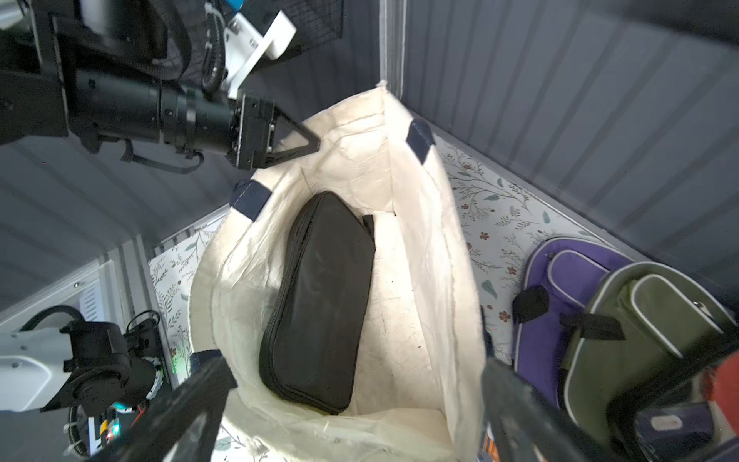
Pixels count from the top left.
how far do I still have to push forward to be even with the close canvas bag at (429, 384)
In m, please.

0.178 metres

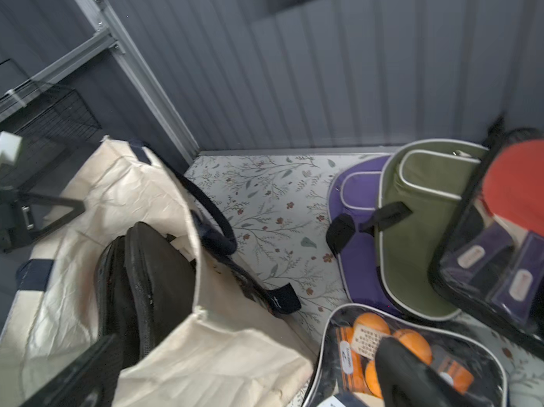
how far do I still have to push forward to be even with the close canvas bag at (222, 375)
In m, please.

0.098 metres

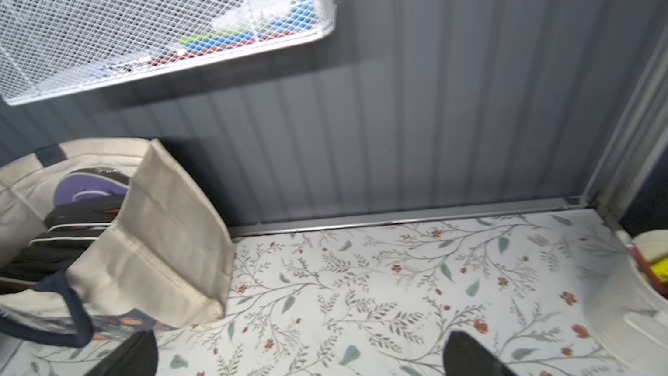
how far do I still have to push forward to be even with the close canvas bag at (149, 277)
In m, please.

0.220 metres

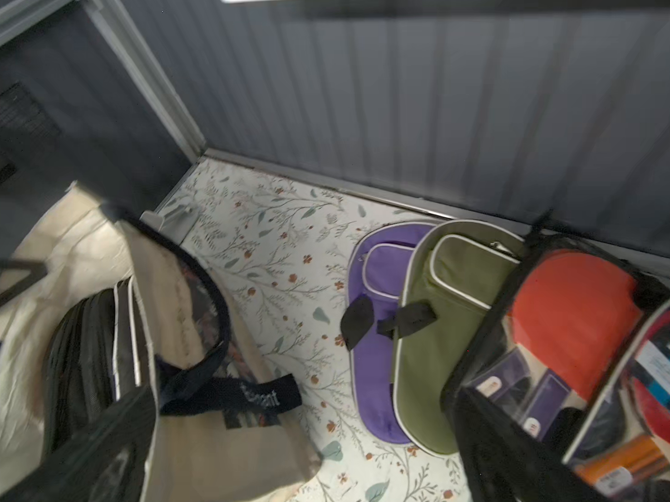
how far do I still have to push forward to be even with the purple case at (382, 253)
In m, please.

0.347 metres

